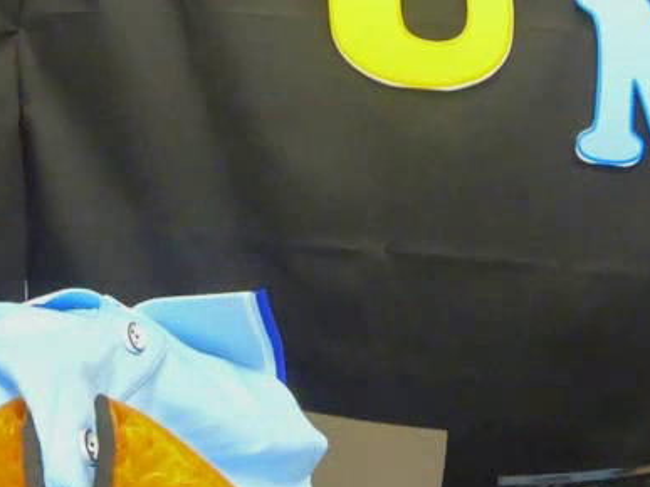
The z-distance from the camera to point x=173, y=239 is 33.3 inches.
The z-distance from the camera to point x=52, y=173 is 30.7 inches.
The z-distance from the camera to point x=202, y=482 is 4.0 inches.
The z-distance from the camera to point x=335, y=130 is 31.3 inches.
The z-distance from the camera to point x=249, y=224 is 33.2 inches.
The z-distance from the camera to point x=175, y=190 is 32.2 inches.
